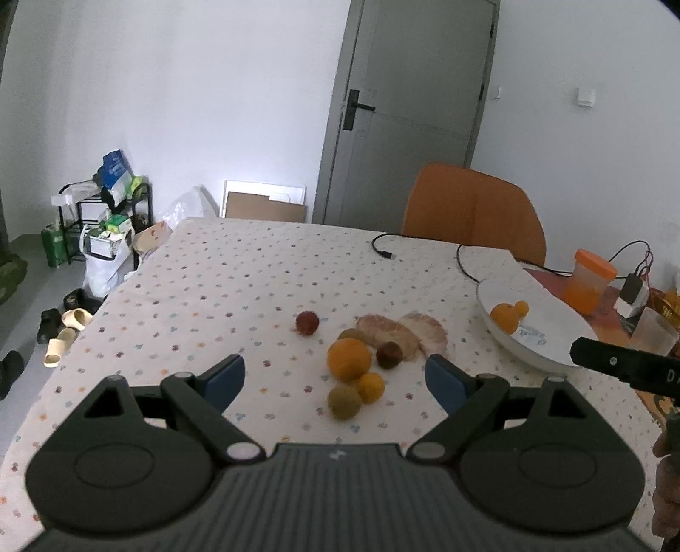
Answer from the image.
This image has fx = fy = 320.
**Question:** Which object has the greater depth, the spot at pixel x=512, y=88 or the spot at pixel x=341, y=362?
**Answer:** the spot at pixel x=512, y=88

**Question:** Which object has the greater depth, the spot at pixel x=590, y=433 or the spot at pixel x=294, y=105?
**Answer:** the spot at pixel x=294, y=105

**Question:** What depth would a depth sensor at the camera report for the spot at pixel x=261, y=64, in m?
**Answer:** about 1.30 m

**Question:** Please verify whether the lens is less than 2.1 m from the spot at pixel x=331, y=124. Return a boolean.
**Answer:** true

**Question:** Compute the depth of the spot at pixel x=80, y=200 in camera coordinates. Give it in m.
**Answer:** about 1.30 m

